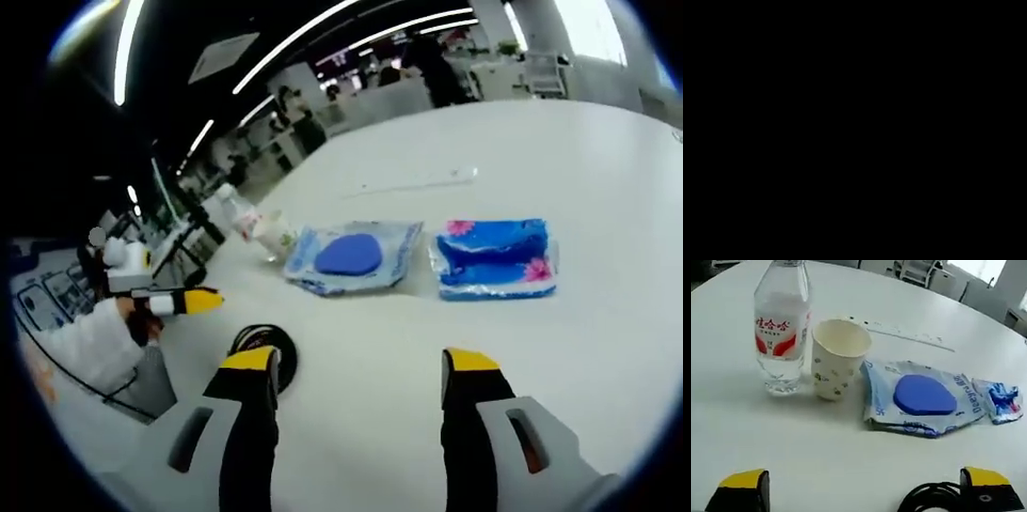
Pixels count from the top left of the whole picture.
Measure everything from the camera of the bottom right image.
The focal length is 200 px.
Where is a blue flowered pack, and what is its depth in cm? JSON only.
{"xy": [1000, 399], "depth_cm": 32.7}
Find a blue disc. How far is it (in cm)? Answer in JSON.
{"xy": [920, 396], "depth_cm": 27.9}
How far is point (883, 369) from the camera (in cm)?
29.7
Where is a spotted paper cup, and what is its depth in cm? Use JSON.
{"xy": [837, 358], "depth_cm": 18.7}
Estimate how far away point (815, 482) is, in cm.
16.9
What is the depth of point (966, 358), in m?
0.45
